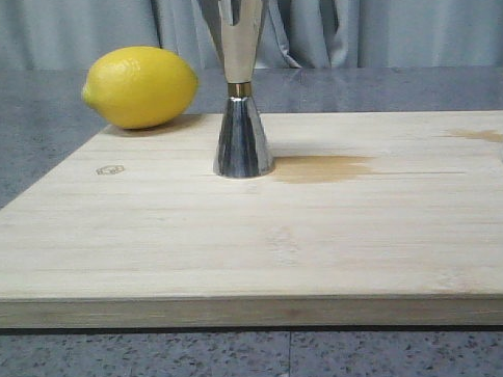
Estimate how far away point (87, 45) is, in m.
0.77
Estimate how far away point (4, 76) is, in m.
0.76
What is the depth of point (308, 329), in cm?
20.8
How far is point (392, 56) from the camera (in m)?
0.79
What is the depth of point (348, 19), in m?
0.72
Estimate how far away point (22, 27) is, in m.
0.76
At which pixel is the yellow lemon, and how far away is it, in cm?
(133, 87), 37.7 cm
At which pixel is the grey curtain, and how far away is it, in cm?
(319, 9), 73.9 cm
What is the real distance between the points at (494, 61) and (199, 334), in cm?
69.7
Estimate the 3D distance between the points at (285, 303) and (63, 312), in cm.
8.9
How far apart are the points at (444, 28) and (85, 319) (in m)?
0.67
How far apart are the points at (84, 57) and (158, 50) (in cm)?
11.8
